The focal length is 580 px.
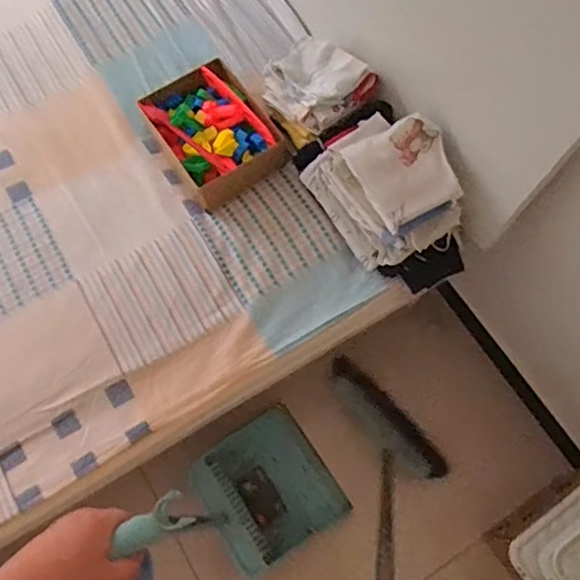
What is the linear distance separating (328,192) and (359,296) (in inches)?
6.82

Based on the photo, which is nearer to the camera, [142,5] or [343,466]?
[142,5]

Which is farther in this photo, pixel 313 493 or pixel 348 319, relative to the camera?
pixel 313 493

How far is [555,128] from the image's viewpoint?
1.026m

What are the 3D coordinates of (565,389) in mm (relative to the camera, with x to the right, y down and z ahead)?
(569, 205, 1203)

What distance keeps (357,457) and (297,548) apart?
226 millimetres

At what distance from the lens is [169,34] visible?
1.098m

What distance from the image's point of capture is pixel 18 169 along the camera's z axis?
3.366ft

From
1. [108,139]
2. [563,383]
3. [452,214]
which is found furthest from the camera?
[563,383]

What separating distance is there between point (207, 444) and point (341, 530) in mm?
329

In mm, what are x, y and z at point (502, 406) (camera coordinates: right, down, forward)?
(485, 267, 1333)

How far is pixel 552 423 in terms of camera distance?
4.057 feet

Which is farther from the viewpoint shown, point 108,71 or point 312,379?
point 312,379

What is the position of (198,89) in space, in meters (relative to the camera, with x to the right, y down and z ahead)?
(-0.154, -0.337, 0.983)

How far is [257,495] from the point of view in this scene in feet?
4.062

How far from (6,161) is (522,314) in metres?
1.065

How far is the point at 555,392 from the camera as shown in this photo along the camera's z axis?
1222 millimetres

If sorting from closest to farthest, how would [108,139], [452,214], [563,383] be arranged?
[452,214] < [108,139] < [563,383]

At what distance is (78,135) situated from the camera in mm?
1037

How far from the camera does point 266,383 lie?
3.041 ft

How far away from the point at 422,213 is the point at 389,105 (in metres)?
0.234

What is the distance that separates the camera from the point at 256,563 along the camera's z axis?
1.195m

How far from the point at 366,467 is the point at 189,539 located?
40.1 cm
